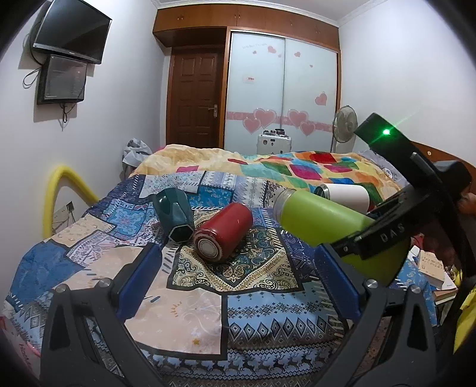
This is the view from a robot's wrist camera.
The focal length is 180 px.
the colourful blanket at 294,170 camera distance (centimeters) = 87
the red flask est. width (centimeters) = 6
the red flask z distance from camera (centimeters) = 23
